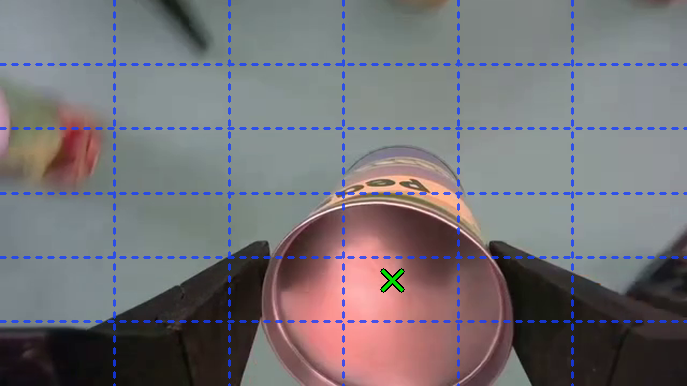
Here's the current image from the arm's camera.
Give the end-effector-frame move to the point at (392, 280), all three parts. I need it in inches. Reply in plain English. Move the gripper 0.1 inches right, 0.1 inches down and 0.4 inches back.
